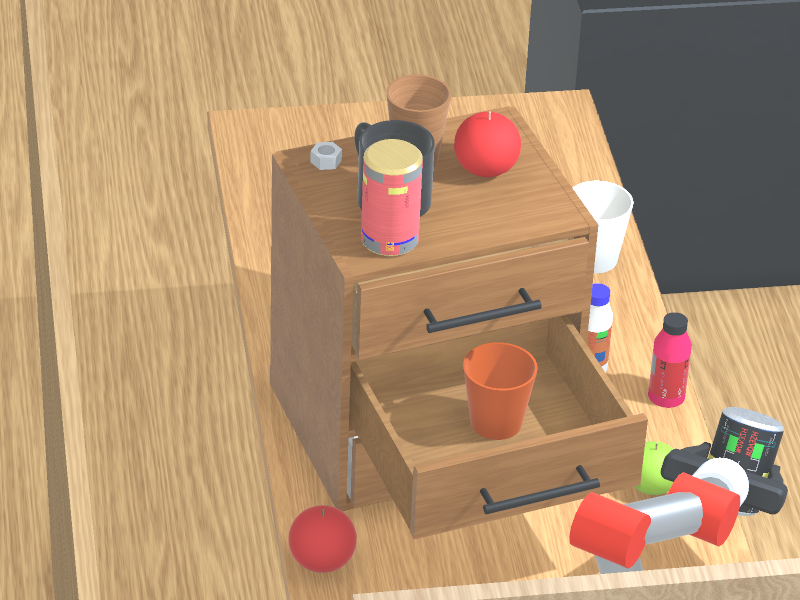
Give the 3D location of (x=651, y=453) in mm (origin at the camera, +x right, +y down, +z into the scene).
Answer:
(303, 185, 3484)

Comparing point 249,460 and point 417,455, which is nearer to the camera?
point 417,455

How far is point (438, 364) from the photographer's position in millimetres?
3461

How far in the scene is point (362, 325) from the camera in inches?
129.34

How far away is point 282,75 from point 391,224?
2.53 m

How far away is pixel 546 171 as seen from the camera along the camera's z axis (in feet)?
11.22

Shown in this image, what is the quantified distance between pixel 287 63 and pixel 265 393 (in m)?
2.22

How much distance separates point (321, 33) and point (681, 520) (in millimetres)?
3000

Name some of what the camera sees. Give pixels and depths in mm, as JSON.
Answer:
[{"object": "nut", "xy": [326, 155], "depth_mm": 3400}, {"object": "can", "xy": [391, 197], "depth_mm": 3224}]

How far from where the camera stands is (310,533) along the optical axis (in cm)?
334.7

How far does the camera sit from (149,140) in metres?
5.56

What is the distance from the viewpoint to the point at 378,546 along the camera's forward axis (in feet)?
11.25

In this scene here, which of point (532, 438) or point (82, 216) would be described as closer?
point (532, 438)

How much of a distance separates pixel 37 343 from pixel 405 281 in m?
1.92

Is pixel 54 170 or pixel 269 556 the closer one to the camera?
pixel 54 170

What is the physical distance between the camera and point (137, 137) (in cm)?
556.3

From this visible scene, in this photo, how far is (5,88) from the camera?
18.620ft

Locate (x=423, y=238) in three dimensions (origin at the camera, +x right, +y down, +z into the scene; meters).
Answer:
(0.027, -0.070, 3.310)
